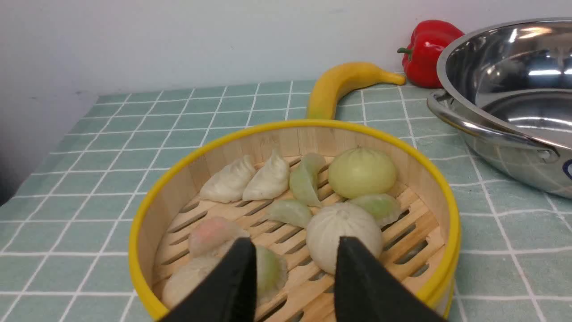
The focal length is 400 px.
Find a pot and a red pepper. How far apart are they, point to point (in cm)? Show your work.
Pot: at (503, 99), depth ≈ 42.6 cm
Red pepper: at (434, 34), depth ≈ 47.1 cm
Offset across the image ≈ 10.1 cm
Depth offset = 47.1 - 42.6 = 4.5 cm
Distance = √(offset across the image² + depth offset²) = √(10.1² + 4.5²) = 11.1 cm
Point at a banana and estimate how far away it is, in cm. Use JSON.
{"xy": [354, 75], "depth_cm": 49.6}
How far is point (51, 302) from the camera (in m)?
0.299
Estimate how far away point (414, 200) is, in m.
0.319
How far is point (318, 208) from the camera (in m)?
0.322
